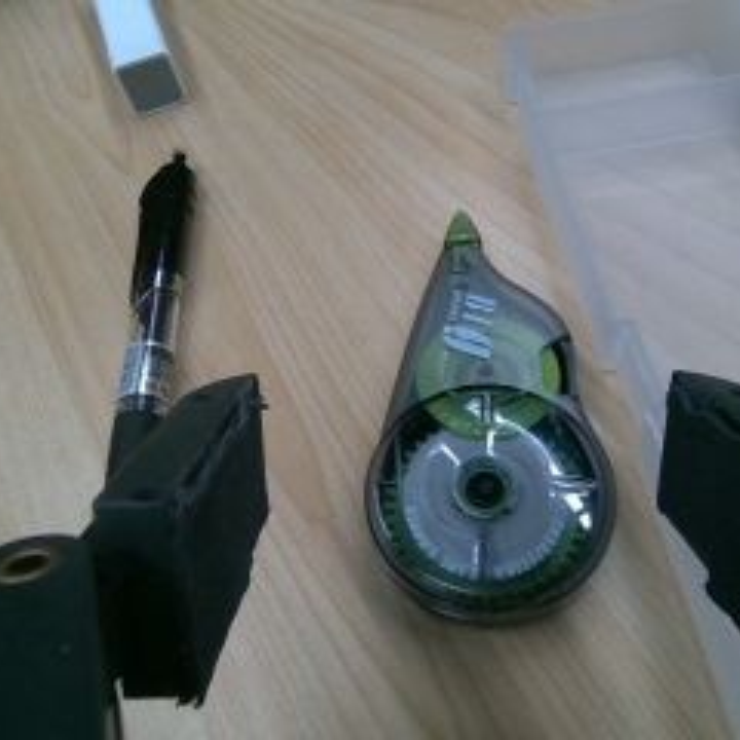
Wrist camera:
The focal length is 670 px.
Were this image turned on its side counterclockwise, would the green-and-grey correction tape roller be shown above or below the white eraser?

above

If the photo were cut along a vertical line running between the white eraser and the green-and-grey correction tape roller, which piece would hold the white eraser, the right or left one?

left

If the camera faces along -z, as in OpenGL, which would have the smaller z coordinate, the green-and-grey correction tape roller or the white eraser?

the white eraser

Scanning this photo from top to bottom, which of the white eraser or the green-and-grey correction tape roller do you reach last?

the green-and-grey correction tape roller

